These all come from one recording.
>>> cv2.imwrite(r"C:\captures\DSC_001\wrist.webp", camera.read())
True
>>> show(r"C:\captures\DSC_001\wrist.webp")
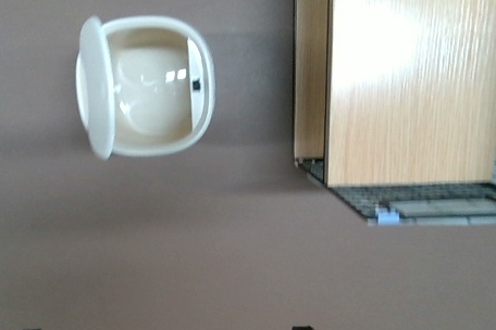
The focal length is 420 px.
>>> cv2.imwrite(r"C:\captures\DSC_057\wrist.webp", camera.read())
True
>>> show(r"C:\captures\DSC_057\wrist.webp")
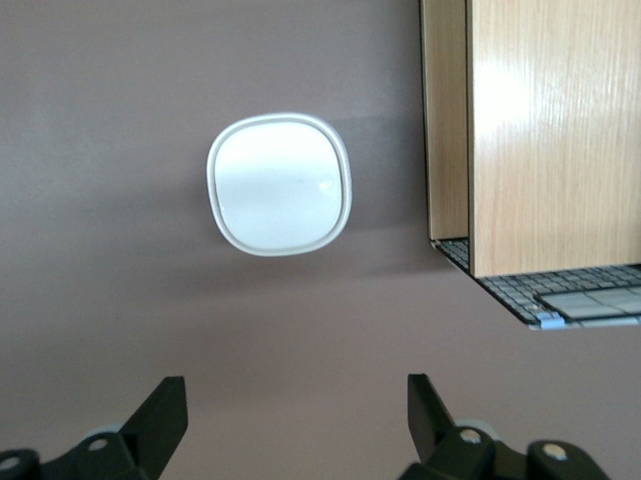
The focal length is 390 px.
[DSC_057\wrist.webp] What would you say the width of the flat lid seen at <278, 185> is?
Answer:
131 mm
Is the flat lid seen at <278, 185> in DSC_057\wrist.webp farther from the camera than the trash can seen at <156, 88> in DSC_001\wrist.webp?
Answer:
no
